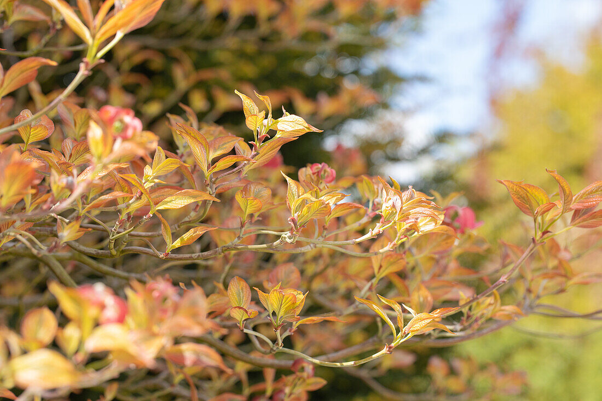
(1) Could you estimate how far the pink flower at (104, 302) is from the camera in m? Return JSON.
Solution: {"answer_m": 0.334}
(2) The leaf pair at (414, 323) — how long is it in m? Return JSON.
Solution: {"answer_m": 0.090}
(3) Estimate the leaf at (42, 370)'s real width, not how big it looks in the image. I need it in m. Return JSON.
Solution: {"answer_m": 0.023}
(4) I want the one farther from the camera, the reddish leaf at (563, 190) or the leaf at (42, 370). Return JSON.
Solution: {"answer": "reddish leaf"}
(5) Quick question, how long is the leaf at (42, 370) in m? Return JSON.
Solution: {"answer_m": 0.039}
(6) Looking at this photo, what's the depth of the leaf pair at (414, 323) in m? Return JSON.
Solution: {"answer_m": 0.486}
